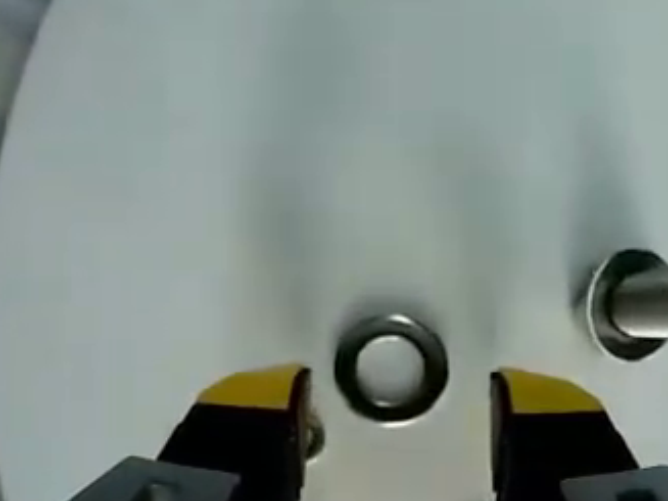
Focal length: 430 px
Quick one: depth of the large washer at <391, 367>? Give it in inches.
5.3 in from the camera.
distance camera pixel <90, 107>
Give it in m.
Depth: 0.169 m.
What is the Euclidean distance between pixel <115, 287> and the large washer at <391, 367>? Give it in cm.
Just about 10.6 cm.
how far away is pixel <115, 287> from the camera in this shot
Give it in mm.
Around 154 mm.
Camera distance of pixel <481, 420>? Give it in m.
I'd say 0.127 m.
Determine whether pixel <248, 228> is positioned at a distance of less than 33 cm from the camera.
Yes.
